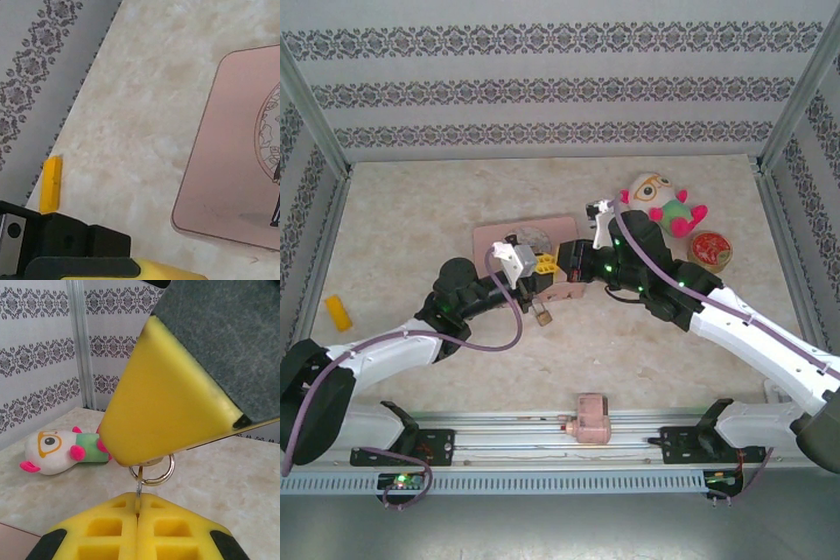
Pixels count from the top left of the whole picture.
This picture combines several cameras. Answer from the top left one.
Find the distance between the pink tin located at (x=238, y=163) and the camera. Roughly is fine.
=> Looks like 0.32m.
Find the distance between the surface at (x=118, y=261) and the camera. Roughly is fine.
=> Looks like 0.12m.
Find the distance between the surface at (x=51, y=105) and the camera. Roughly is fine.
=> Looks like 0.76m.
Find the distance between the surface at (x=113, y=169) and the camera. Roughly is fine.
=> Looks like 0.56m.
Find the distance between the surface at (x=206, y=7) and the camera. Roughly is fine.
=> Looks like 0.58m.
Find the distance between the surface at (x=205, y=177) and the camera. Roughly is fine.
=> Looks like 0.34m.
